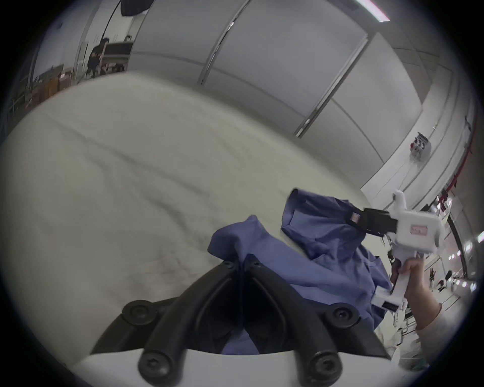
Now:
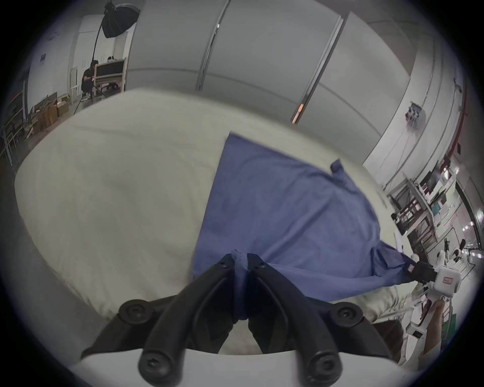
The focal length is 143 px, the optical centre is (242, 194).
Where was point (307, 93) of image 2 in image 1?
[317, 107]
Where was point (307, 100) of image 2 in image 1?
[315, 115]
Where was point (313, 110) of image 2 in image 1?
[321, 126]
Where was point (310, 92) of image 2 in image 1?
[320, 107]
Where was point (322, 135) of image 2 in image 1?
[325, 155]
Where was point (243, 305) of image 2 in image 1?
on the gripper
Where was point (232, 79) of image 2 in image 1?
[238, 79]
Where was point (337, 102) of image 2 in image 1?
[347, 122]
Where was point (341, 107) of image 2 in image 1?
[350, 128]
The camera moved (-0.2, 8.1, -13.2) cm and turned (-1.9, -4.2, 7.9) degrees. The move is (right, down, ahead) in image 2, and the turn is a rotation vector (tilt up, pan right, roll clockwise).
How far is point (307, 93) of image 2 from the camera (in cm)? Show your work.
Same point in image 1: (317, 107)
Lens distortion: too large to triangulate
Depth by eye ≈ 107.6 cm
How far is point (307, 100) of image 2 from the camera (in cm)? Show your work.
Same point in image 1: (315, 115)
Lens distortion: too large to triangulate
Depth by eye ≈ 112.0 cm
